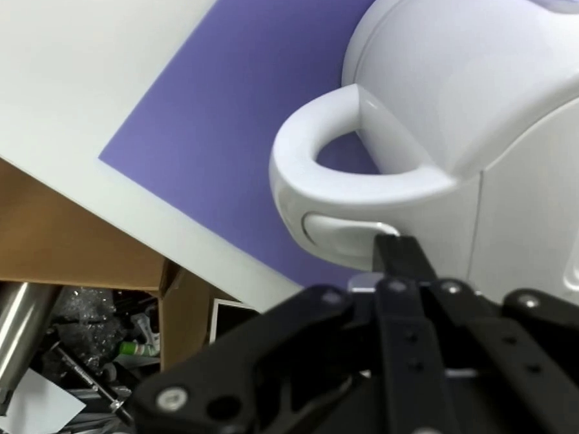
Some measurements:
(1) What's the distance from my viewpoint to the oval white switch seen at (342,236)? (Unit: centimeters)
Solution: 17.0 cm
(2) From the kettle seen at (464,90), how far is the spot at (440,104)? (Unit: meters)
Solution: 0.011 m
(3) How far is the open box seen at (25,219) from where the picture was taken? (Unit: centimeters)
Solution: 76.6 cm
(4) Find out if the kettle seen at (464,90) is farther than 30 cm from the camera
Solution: no
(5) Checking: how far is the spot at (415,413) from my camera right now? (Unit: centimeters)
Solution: 7.4 cm
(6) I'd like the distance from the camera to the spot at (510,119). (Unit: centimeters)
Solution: 14.6 cm
